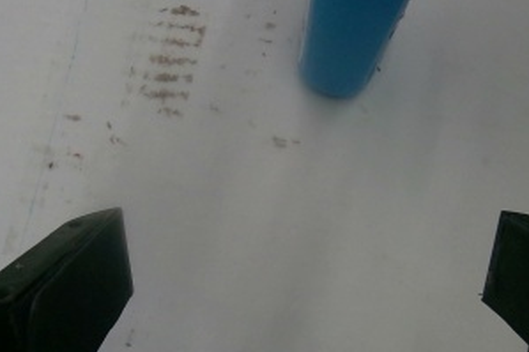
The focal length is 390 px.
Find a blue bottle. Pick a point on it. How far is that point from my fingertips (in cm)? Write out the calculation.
Where the fingertips would meet: pixel (302, 236), depth ≈ 11.4 cm
Blue bottle: pixel (351, 23), depth ≈ 16.6 cm
Forward = object depth − fingertip depth = 16.6 − 11.4 = 5.2 cm
Right of the fingertips ≈ 2.6 cm
Down from the fingertips ≈ -8.9 cm
Total distance = √(forward² + right² + down²) = √(5.2² + 2.6² + (-8.9)²) = 10.6 cm
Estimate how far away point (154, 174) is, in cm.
22.7
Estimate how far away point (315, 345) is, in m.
0.21
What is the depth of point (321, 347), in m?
0.21
